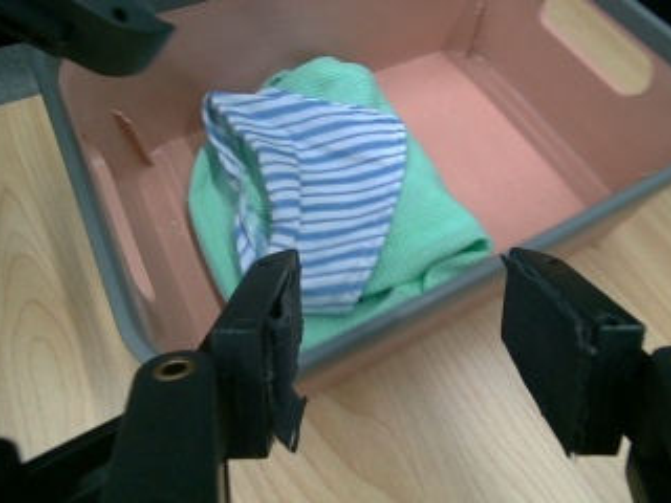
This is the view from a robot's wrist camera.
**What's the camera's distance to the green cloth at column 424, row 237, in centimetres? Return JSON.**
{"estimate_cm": 23.0}

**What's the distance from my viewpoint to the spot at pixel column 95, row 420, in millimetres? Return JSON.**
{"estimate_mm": 211}

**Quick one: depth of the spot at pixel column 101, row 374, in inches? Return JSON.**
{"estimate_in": 8.7}

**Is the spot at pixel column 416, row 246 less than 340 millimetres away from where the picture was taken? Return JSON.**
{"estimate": true}

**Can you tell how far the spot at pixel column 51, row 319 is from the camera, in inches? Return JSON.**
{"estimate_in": 9.2}

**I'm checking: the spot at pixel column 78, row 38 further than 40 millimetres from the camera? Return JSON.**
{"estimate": true}

